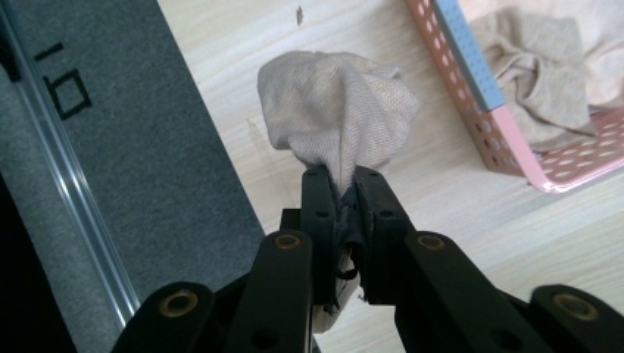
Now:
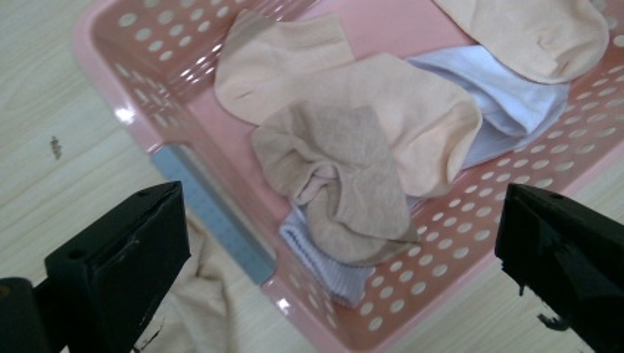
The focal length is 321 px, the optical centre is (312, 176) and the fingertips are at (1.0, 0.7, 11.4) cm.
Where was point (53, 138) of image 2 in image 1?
[299, 8]
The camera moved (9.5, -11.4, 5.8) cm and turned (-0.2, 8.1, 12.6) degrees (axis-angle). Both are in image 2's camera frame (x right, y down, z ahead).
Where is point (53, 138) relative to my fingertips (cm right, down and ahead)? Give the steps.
In image 1: (299, 8)
Lens distortion: small
With the camera's turn undone = (299, 8) rotated by (0.2, -8.1, -12.6) degrees = (216, 15)
Parallax in x = 216 - 53 = 163 px
Pixels from centre = 216 - 312 = -96 px
Depth = (focal length * move right - pixels from centre * move ahead) / parallax = (321 * 9.5 - (-96) * 5.8) / 163 = (3049.5 - (-556.8)) / 163 = 3606.3 / 163 = 22.1 cm
Right of the camera ≈ -18.0 cm
Down from the camera ≈ -2.6 cm
Offset = (right, down, depth) - fingertips = (-18.0, -2.6, 22.1) - (1.0, 0.7, 11.4) = (-19.0, -3.3, 10.7) cm
If I closed now, would that point be between the fingertips? no
